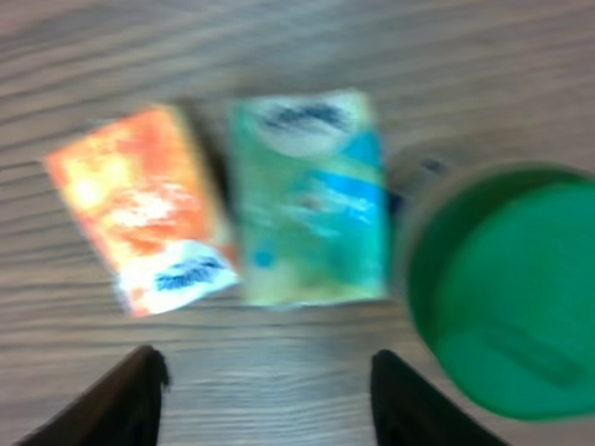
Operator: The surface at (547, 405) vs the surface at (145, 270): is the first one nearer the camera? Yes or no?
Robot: Yes
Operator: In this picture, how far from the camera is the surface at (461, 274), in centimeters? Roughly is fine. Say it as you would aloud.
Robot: Nine centimetres
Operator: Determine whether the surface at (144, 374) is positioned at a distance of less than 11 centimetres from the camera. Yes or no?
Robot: Yes
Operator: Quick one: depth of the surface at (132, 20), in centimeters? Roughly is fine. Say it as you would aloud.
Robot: Fifteen centimetres
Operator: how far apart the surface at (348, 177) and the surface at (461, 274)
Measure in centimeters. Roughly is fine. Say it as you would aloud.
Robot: Six centimetres
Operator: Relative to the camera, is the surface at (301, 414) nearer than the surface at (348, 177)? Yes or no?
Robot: No
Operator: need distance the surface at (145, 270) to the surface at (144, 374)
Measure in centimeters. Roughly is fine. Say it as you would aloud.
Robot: Eight centimetres
